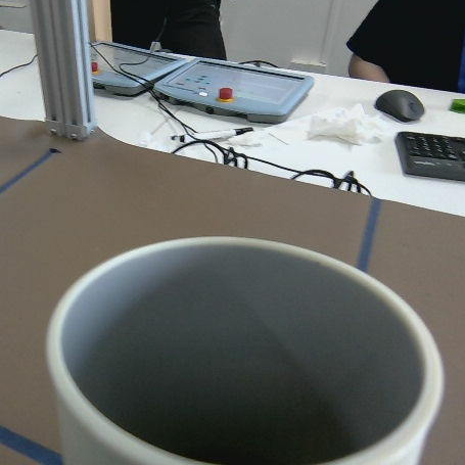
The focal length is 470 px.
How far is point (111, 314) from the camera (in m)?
0.132
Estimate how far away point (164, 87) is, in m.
1.004
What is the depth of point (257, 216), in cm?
51.2
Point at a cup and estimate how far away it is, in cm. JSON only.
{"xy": [205, 350], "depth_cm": 15.0}
